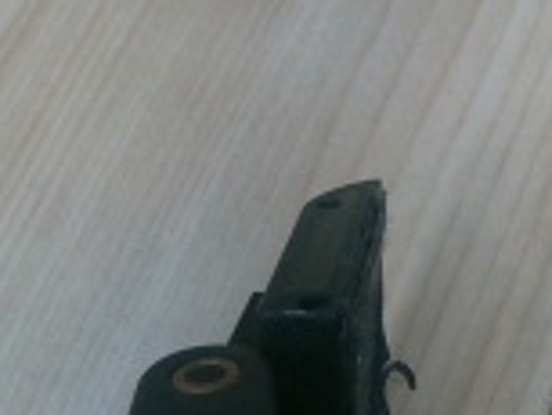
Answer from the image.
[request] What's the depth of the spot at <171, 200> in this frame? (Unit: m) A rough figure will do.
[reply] 0.18 m.
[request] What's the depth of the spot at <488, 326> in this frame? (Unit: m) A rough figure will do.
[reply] 0.16 m.
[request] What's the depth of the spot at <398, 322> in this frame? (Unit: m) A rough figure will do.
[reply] 0.16 m.
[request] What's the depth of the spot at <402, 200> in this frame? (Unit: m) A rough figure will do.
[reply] 0.17 m.
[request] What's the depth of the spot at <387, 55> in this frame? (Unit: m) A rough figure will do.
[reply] 0.18 m.
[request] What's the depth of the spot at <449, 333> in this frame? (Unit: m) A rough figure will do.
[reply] 0.16 m.
